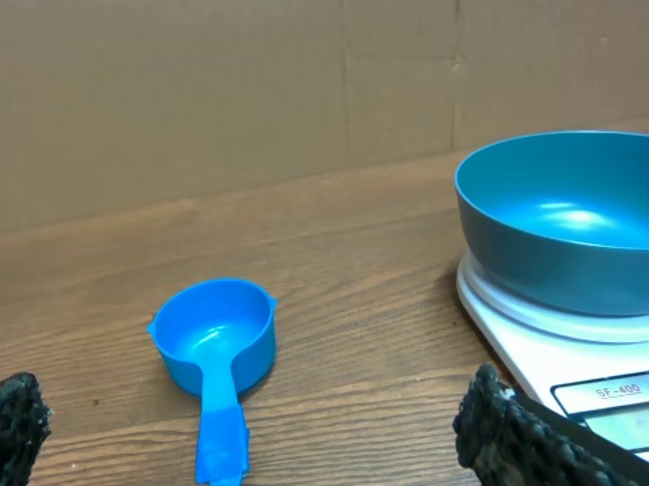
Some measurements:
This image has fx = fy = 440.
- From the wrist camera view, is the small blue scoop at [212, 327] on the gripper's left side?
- Yes
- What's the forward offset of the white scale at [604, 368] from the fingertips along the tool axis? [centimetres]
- 12.6 centimetres or so.
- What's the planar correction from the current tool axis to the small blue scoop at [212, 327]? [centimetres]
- The gripper should go 3.9 centimetres left and 14.6 centimetres down.
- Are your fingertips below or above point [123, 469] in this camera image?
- In the camera image, the fingertips are above point [123, 469].
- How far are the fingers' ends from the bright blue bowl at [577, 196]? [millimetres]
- It's 366 millimetres.
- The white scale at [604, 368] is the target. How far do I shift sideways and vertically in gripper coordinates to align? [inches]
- The alignment correction needed for the white scale at [604, 368] in the gripper's frame is 7.9 inches right and 4.1 inches down.
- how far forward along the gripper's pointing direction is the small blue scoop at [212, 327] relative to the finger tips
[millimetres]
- Looks like 219 millimetres.
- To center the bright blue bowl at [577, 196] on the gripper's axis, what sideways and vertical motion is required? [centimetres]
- The sideways and vertical offset from the gripper's axis to the bright blue bowl at [577, 196] is 25.3 centimetres right and 4.8 centimetres down.
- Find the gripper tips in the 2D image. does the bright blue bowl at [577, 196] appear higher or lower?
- The bright blue bowl at [577, 196] is higher in the 2D image.
